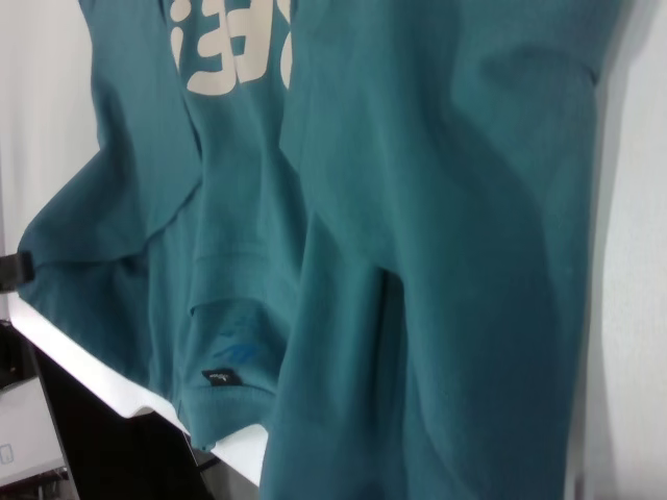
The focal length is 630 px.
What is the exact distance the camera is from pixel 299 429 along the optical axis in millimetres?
245

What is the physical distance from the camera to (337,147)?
237 millimetres

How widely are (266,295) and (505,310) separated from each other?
0.16 metres

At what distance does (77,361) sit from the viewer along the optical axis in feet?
1.97

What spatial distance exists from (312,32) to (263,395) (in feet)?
0.58

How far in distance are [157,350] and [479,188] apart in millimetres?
308

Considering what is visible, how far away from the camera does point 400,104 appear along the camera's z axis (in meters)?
0.21

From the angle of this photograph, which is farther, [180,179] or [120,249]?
[120,249]

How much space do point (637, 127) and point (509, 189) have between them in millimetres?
38

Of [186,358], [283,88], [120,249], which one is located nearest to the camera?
[283,88]

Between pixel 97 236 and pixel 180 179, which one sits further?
pixel 97 236

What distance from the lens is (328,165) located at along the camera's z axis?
0.24 meters

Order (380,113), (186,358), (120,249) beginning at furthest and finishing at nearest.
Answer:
(120,249) > (186,358) > (380,113)

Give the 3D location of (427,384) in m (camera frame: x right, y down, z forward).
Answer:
(0.027, 0.041, 0.197)

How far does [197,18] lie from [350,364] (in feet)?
0.73

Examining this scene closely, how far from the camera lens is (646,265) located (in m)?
0.18

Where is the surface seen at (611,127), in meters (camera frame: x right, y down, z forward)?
(0.078, -0.036, 0.183)

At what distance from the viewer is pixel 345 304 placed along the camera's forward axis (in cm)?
24.3

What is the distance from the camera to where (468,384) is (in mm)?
191

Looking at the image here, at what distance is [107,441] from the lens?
2.558 ft

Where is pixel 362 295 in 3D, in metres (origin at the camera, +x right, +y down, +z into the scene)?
(0.008, 0.016, 0.237)

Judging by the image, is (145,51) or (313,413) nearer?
(313,413)
